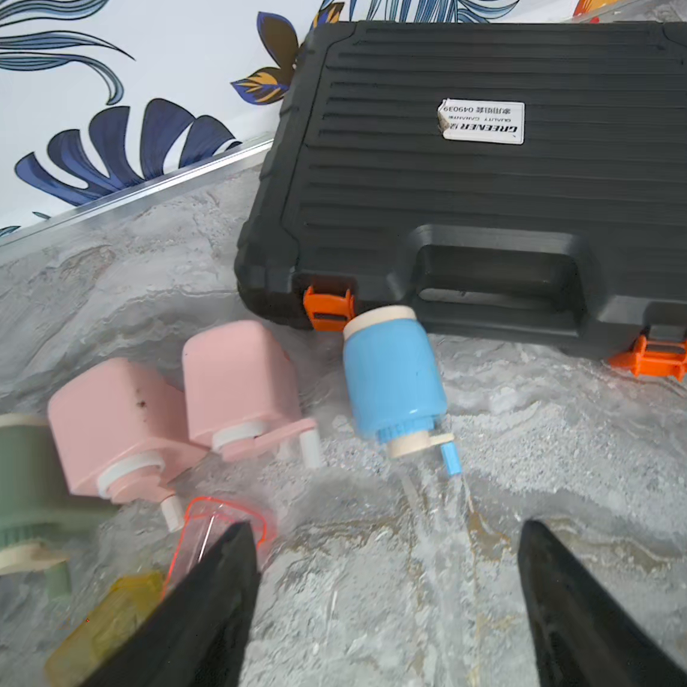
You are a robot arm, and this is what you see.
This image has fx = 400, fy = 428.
Does the end effector need a leftward or rightward shift to align with the green sharpener at (2,495)? -> Left.
My fingers need to get to the case at (506,182). Left or right, up or down, forward or back, by how much each, in cm? -> 8.3 centimeters to the right / 3.9 centimeters up / 23.0 centimeters forward.
Where does the blue sharpener at (393,377) sit laterally compared with the fingertips, in cm? -> 0.3 centimeters to the right.
Work out where to send the fingers, relative to themselves, to reach the yellow tray at (101,632). Report lengths in cm. -> 18.0 centimeters to the left / 19.1 centimeters down / 8.0 centimeters forward.
is the pink sharpener at (113,425) on the gripper's right side
Return a boolean. -> False
What is the projected distance from the fingertips to the green sharpener at (2,495) along the approach direction, in cm? -> Around 9.6 centimeters.
Suppose you drive the end effector forward by 21 centimeters. Would you still come up short of the pink sharpener at (113,425)? Return a boolean. -> False
